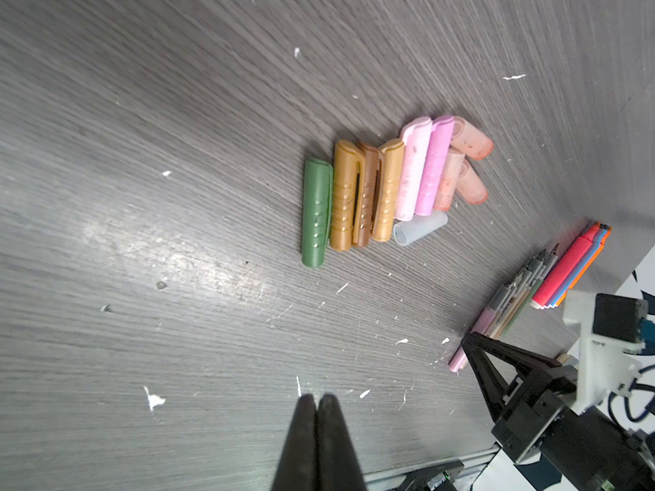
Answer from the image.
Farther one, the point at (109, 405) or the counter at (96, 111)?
point at (109, 405)
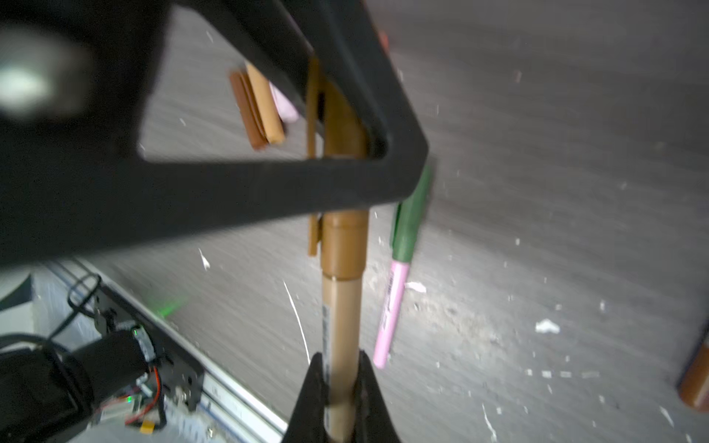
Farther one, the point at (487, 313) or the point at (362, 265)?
point at (487, 313)
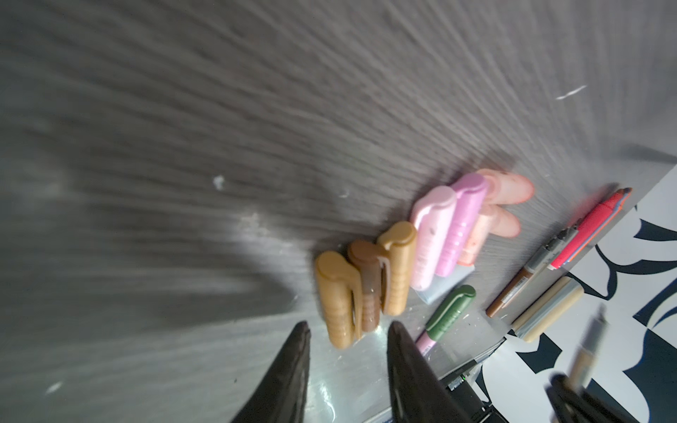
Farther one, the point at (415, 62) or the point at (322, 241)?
point at (322, 241)
